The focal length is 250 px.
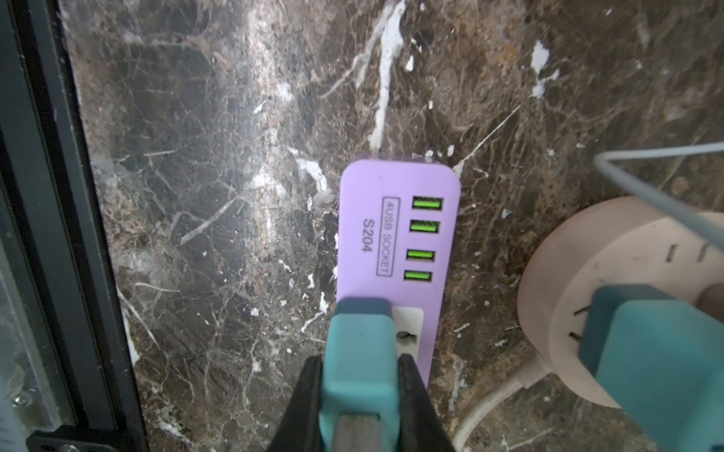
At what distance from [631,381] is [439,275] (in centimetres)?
7.8

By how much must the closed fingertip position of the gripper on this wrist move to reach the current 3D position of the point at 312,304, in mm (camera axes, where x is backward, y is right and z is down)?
(-60, -29, -4)

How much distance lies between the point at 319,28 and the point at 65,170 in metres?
0.15

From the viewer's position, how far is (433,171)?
9.8 cm

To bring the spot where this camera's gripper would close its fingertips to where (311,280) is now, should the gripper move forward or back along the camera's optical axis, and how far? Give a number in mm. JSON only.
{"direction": "forward", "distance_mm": 55}

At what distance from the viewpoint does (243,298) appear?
0.15 meters

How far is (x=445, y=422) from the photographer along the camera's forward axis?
7.03 inches

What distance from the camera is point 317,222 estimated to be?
13.9 cm

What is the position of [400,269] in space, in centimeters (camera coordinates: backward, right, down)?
(-11.1, 1.7, 1.9)

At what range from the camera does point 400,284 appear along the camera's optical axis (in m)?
0.11

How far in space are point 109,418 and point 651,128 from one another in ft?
1.23

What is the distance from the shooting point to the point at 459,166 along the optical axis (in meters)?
0.13

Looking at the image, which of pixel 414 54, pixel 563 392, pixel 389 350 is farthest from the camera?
pixel 563 392

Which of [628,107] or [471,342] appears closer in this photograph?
[628,107]

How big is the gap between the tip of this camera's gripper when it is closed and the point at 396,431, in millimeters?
28

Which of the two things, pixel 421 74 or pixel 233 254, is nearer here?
pixel 421 74

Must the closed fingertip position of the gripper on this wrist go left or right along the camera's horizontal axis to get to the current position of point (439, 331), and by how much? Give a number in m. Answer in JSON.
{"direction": "right", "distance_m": 0.049}

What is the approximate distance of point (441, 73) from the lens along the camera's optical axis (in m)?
0.12

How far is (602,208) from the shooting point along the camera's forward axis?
12.3 cm

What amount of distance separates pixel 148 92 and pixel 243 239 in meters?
0.08

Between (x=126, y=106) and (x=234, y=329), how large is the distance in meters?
0.13

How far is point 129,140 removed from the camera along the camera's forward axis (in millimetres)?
130

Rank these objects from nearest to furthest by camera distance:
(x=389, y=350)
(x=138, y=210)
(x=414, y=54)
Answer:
(x=389, y=350), (x=414, y=54), (x=138, y=210)

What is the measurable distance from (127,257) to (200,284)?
0.145 ft

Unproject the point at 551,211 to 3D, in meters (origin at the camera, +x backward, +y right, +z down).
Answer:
(-0.133, 0.099, -0.006)

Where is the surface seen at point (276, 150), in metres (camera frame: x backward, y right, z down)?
(-0.129, -0.043, -0.034)

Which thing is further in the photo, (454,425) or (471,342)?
(454,425)
